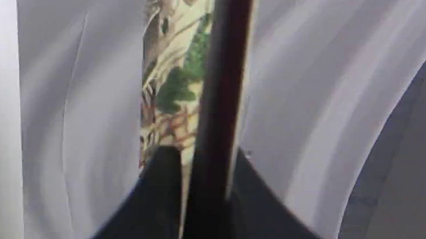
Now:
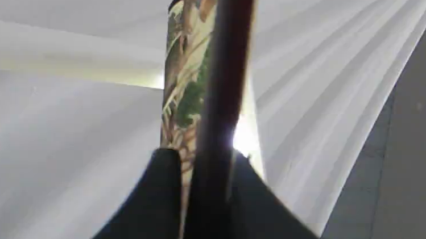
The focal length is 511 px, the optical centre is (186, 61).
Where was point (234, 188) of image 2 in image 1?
on the gripper
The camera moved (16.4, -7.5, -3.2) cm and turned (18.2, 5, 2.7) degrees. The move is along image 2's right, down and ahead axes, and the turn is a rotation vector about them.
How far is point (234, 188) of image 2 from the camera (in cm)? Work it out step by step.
Match in image 1: it moves with the camera, so can't triangulate
Depth by eye ≈ 9.5 cm
